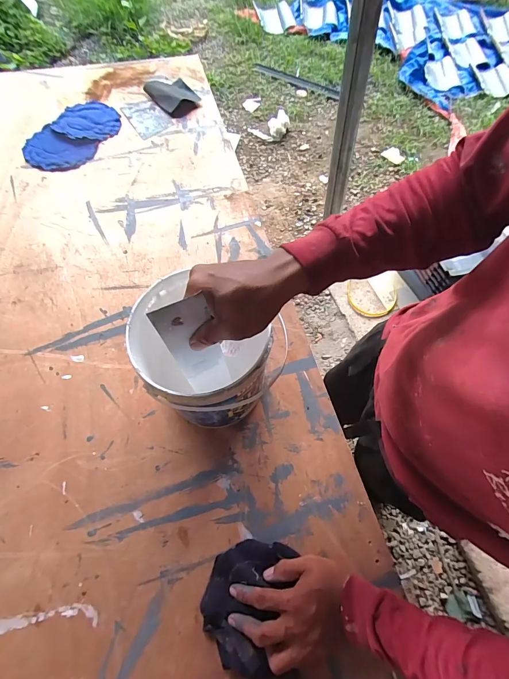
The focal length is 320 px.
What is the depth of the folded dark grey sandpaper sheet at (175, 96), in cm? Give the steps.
Edges: (150, 80), (186, 115)
Physical span ≈ 14.0 cm
Span in pixels = √((186 - 150)² + (115 - 80)²) = 50 px
Distance = focal length × physical span / span in pixels = 320 × 14.0 / 50 = 89.6 cm
